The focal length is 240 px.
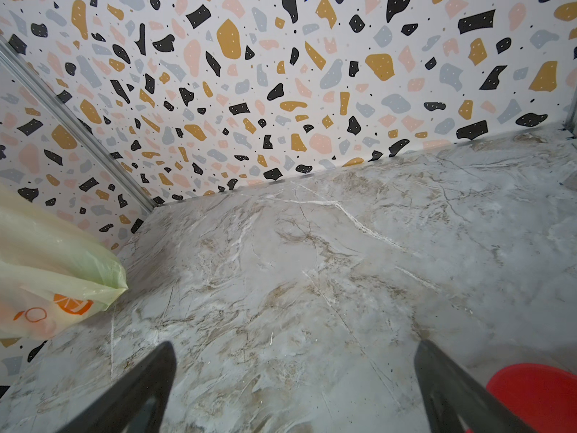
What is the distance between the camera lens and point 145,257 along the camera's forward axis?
2.282ft

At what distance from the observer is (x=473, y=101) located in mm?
474

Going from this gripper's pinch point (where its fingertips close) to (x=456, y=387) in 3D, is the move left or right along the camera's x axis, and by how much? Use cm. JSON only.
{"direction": "right", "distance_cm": 4.6}

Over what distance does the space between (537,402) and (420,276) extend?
16.3 cm

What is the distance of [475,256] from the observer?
1.111 ft

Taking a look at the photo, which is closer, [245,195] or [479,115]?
[479,115]

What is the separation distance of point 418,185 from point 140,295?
659 millimetres

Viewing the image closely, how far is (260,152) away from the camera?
68.6cm

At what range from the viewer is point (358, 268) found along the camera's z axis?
402mm

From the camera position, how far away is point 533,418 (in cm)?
20.6

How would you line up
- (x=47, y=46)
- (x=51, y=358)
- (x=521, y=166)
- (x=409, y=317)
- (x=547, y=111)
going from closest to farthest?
(x=409, y=317), (x=521, y=166), (x=547, y=111), (x=51, y=358), (x=47, y=46)

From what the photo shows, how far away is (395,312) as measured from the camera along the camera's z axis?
1.094ft

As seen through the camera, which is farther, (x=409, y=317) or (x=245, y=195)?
(x=245, y=195)

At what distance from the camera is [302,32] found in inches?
18.83

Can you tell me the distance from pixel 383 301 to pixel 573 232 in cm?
26.0

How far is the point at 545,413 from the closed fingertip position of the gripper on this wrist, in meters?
0.27

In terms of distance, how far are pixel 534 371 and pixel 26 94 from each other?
111.5 cm

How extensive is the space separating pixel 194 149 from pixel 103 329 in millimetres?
476

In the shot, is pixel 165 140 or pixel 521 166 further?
pixel 165 140

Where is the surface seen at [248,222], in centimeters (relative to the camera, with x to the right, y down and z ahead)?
(-9.9, 1.5, 61.3)

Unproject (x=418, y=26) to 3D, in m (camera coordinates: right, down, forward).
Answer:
(0.234, -0.318, 0.426)

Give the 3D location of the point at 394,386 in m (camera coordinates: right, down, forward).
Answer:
(0.125, 0.185, 0.280)

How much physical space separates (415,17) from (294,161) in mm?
379

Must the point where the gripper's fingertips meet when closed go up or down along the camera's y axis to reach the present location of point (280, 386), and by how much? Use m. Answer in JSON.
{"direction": "down", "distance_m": 0.165}

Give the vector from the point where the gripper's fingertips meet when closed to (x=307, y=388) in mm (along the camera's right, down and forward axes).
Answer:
(21, 158, 220)

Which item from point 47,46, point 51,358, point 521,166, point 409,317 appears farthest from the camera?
point 47,46

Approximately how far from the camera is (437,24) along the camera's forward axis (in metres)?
0.42
